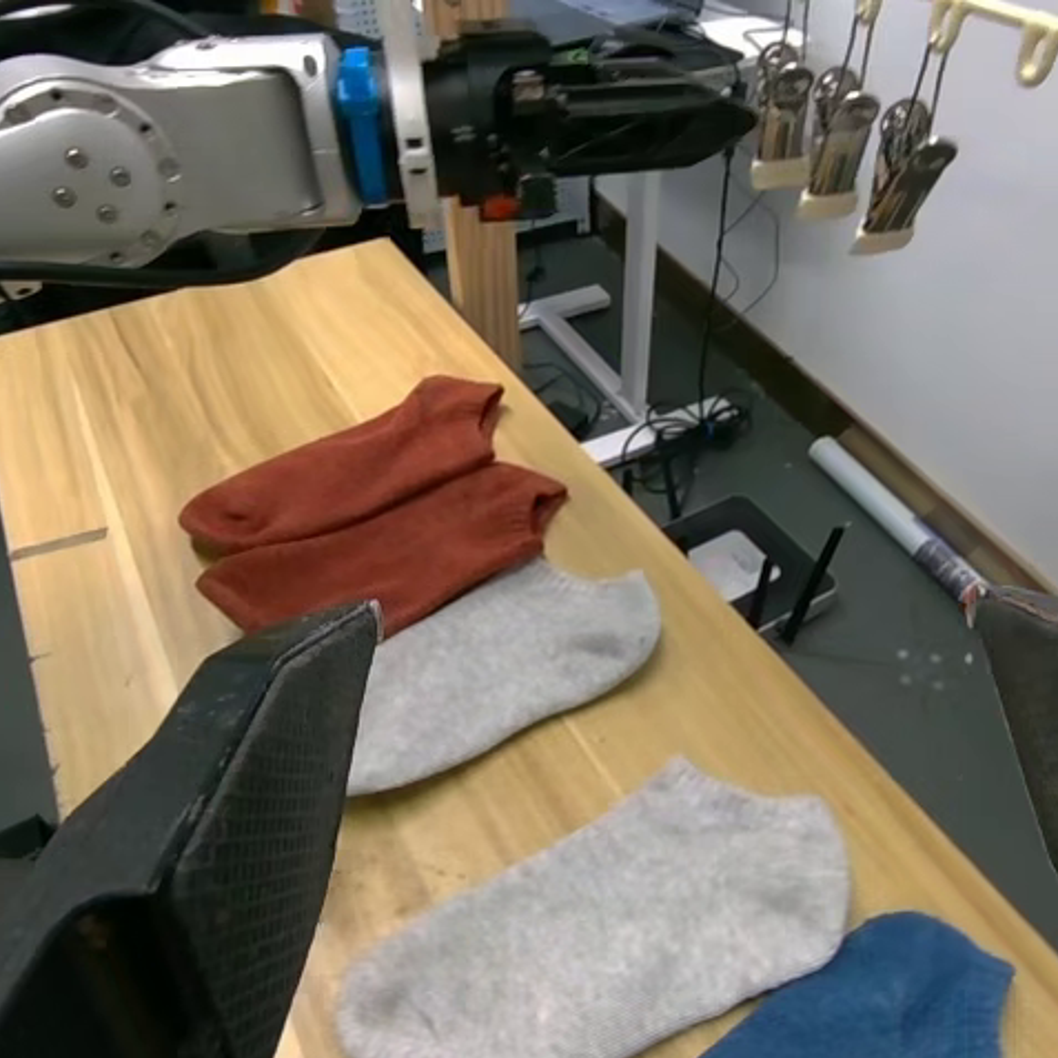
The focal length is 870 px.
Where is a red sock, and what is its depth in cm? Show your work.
Pixel: (324, 486)
Endpoints: (203, 547), (500, 398)
Apparent size = √((500 - 203)² + (547 - 398)²) = 332 px
Actual size ≈ 19.1 cm
Distance from the camera = focal length · actual size / apparent size = 870 · 19.1 / 332 = 50.1 cm
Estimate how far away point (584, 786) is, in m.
0.357
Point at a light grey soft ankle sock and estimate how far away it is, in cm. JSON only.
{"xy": [542, 642], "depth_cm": 40.1}
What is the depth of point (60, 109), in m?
0.253
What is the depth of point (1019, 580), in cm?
118.8
